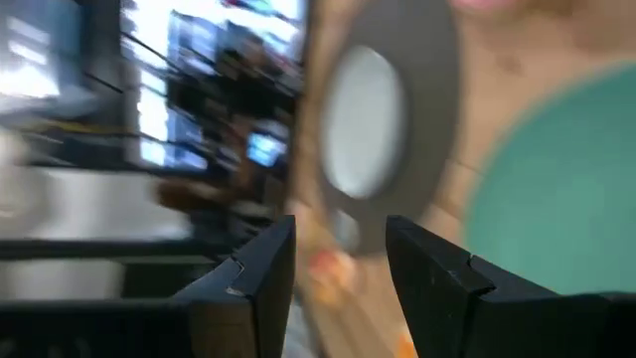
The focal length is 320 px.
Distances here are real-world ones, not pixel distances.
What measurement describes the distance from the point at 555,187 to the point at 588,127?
0.124 feet

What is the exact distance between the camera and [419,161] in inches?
12.56

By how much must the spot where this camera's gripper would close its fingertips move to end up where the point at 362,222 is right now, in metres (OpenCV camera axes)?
(0.050, 0.040, 0.311)

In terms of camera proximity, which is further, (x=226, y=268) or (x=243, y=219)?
(x=243, y=219)

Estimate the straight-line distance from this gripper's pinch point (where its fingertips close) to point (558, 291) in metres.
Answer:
0.160

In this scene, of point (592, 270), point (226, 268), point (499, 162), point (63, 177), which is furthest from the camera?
point (63, 177)

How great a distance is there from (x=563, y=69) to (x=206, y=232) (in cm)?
71.8

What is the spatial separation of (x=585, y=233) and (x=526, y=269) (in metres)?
0.043

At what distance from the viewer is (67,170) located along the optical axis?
1.821 meters

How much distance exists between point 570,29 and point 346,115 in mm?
305

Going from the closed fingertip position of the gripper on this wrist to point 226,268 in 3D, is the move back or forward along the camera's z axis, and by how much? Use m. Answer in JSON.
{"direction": "back", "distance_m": 0.040}

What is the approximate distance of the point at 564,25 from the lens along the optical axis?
0.643 feet

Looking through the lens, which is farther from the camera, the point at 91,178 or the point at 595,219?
the point at 91,178

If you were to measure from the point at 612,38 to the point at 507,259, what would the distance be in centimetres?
14.1

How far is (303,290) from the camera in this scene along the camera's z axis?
0.626m

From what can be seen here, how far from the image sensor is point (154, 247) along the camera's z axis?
0.694 m

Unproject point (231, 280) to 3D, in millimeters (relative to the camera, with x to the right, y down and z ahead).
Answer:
(-17, 20, 63)

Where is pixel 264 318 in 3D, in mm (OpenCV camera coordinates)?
(-10, 28, 64)

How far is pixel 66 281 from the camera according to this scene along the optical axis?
203.3 cm

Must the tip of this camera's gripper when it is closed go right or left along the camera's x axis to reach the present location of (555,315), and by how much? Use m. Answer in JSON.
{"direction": "right", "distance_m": 0.022}

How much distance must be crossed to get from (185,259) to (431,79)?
0.648m

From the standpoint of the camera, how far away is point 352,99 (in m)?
0.463

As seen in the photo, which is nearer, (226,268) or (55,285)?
(226,268)

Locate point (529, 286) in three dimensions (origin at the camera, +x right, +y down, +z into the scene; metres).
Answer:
(0.041, 0.021, 0.062)

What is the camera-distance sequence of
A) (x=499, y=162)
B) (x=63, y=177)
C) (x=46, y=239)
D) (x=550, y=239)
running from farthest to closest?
(x=63, y=177), (x=46, y=239), (x=499, y=162), (x=550, y=239)

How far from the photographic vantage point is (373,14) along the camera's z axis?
421 mm

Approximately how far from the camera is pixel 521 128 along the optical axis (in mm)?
216
